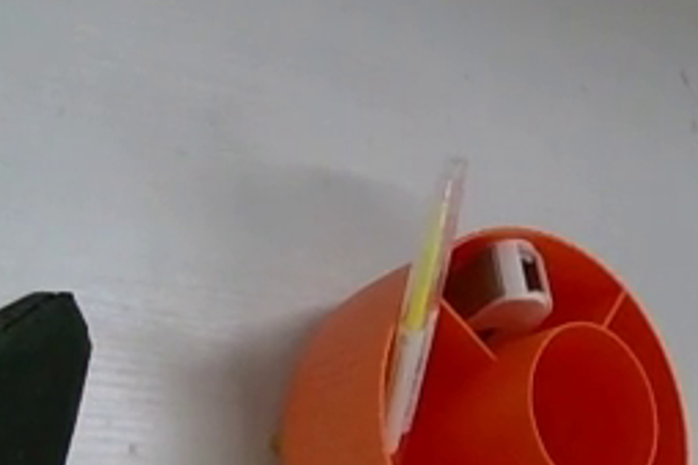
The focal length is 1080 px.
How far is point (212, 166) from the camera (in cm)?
45.3
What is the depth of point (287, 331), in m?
0.449
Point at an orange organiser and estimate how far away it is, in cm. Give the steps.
Pixel: (578, 427)
Edges: (284, 431), (685, 431)
Apparent span = 685 - 284 = 401 px
Real span: about 16.2 cm
Depth = focal length * real span / apparent span = 1080 * 16.2 / 401 = 43.6 cm
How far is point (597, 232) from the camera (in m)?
0.584
